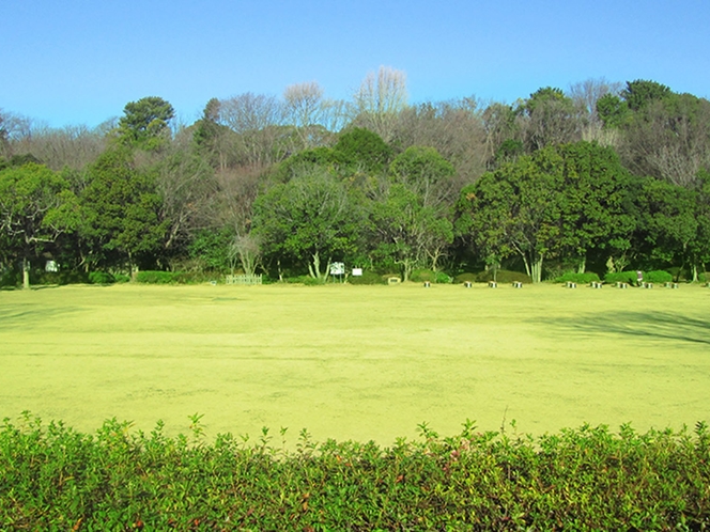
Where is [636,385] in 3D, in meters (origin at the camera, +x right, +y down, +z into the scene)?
(4.27, 1.81, 10.25)

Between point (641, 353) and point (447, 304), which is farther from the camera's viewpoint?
point (447, 304)

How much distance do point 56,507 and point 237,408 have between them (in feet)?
17.2

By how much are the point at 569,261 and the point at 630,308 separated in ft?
73.2

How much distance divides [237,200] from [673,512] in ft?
157

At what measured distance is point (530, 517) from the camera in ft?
12.5

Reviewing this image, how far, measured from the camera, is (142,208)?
1788 inches

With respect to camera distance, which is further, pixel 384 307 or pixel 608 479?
pixel 384 307

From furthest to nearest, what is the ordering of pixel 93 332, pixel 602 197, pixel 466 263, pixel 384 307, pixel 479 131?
pixel 479 131 > pixel 466 263 > pixel 602 197 > pixel 384 307 > pixel 93 332

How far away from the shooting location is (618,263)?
45.4 m

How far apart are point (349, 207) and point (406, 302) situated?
56.1 ft

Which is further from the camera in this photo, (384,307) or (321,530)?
(384,307)

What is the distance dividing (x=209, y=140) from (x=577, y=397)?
62189mm

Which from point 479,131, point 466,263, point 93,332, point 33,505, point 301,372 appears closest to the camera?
point 33,505

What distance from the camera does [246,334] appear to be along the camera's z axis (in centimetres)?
1642

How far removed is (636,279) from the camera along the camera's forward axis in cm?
4039

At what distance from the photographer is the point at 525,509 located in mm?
3829

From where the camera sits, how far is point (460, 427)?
305 inches

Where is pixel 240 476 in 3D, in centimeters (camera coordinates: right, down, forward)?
(-69, 126, 395)

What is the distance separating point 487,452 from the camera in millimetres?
4257

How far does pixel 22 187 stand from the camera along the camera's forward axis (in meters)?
39.3

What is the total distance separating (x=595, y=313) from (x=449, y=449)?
19.2 m

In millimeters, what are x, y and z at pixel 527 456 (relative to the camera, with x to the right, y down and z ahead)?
(1082, 1197, 4210)
